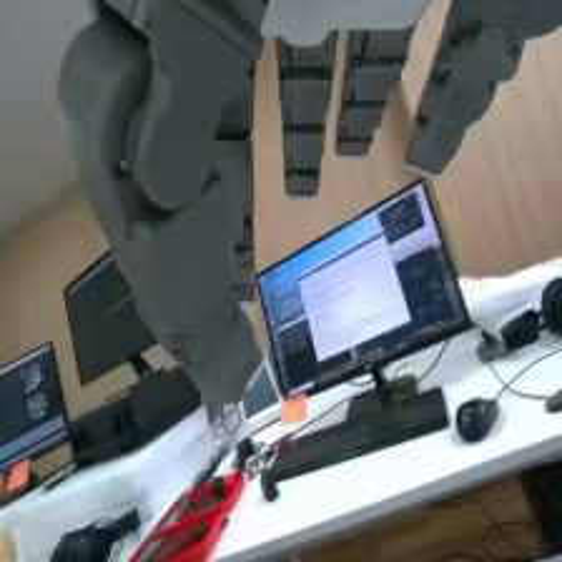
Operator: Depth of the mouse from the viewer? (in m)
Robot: 0.593
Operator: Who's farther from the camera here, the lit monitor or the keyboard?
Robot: lit monitor
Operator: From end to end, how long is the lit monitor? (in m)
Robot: 0.527
